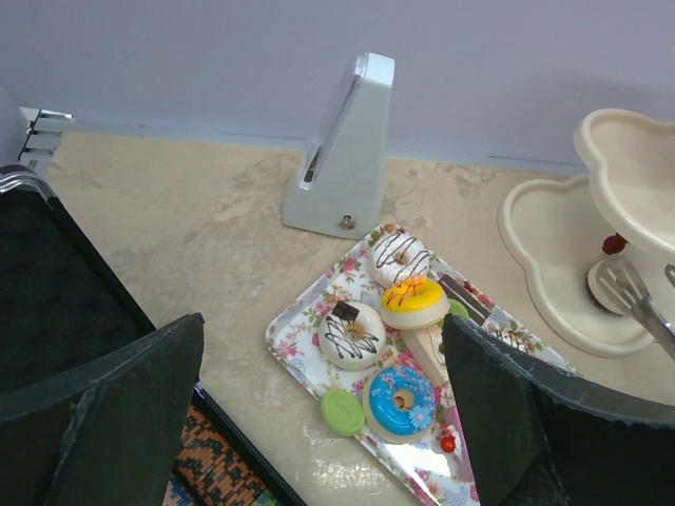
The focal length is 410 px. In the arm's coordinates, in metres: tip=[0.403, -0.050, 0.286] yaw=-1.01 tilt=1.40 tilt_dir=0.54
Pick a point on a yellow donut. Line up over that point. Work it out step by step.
Yellow donut: at (416, 303)
Where the gripper would land: (289, 436)
Gap right in the image ~ 0.106 m
Gap up in the image ~ 0.109 m
Image right, in the arm's axes = (cos(yaw), sin(yaw)) = (cos(-1.01), sin(-1.01)) = (0.532, -0.847)
Image up, in the arm's axes = (-sin(yaw), cos(yaw)) = (0.847, 0.532)
Move = gap right * image right + gap up * image up = 0.106 * (0.532, -0.847) + 0.109 * (0.847, 0.532) = (0.149, -0.032) m
Goal = tip + move = (0.403, -0.050) + (0.149, -0.032) = (0.552, -0.082) m
Distance to move = sqrt(0.149**2 + (-0.032)**2) = 0.152 m
Already lined up (within 0.02 m)? 0.152 >= 0.02, so no
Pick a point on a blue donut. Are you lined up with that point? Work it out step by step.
Blue donut: at (392, 385)
Where the gripper would land: (289, 436)
Gap right in the image ~ 0.090 m
Gap up in the image ~ 0.042 m
Image right, in the arm's axes = (cos(yaw), sin(yaw)) = (cos(-1.01), sin(-1.01)) = (0.532, -0.847)
Image up, in the arm's axes = (-sin(yaw), cos(yaw)) = (0.847, 0.532)
Move = gap right * image right + gap up * image up = 0.090 * (0.532, -0.847) + 0.042 * (0.847, 0.532) = (0.083, -0.054) m
Goal = tip + move = (0.403, -0.050) + (0.083, -0.054) = (0.486, -0.104) m
Distance to move = sqrt(0.083**2 + (-0.054)**2) = 0.099 m
Lined up (within 0.02 m)? 0.099 >= 0.02, so no
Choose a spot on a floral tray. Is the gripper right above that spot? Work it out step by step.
Floral tray: at (439, 479)
Where the gripper would land: (289, 436)
Gap right in the image ~ 0.138 m
Gap up in the image ~ -0.034 m
Image right, in the arm's axes = (cos(yaw), sin(yaw)) = (cos(-1.01), sin(-1.01)) = (0.532, -0.847)
Image up, in the arm's axes = (-sin(yaw), cos(yaw)) = (0.847, 0.532)
Move = gap right * image right + gap up * image up = 0.138 * (0.532, -0.847) + (-0.034) * (0.847, 0.532) = (0.045, -0.135) m
Goal = tip + move = (0.403, -0.050) + (0.045, -0.135) = (0.448, -0.185) m
Distance to move = sqrt(0.045**2 + (-0.135)**2) = 0.142 m
Lined up (within 0.02 m)? 0.142 >= 0.02, so no
